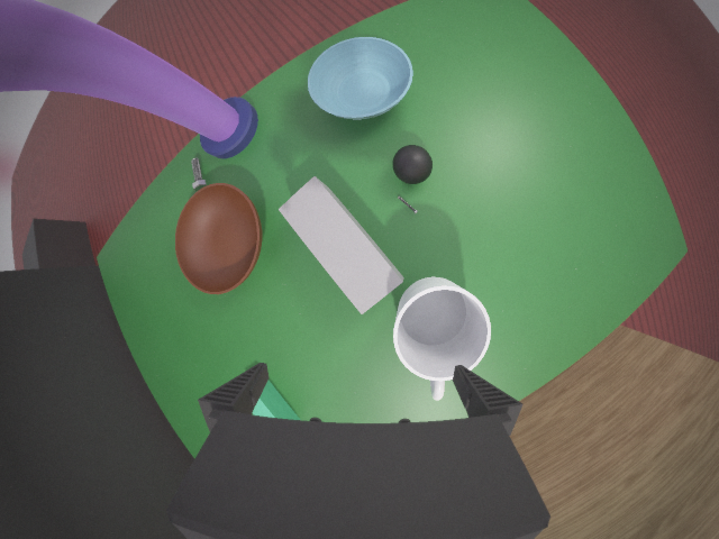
Which horizontal and vertical shift centers the end effector on the bowl at (218,238) (centimeters)?
Correction is 19.0 cm to the left and 4.6 cm up.
Fingers closer to the bowl at (360,78) or the mug?
It would be the mug.
Tell me how to nudge the arm so it's aiming right at the bolt at (198,175). Answer in centimeters.
The move is 22.8 cm to the left and 13.5 cm up.
pointing at the block at (273,404): required horizontal and vertical move
Answer in centimeters.
Just 11.1 cm to the left and 15.3 cm down.
Horizontal and vertical move so the jaws point at the ball (centimeters)?
5.0 cm to the right and 12.7 cm up to line up with the ball.
Would lining up on the block at (340,245) mean heading right?
No
What move in the plane at right angles to the fingers makes the tool tip face the surface at (515,146) head-on (centimeters)?
Adjust 18.1 cm to the right and 16.4 cm up.
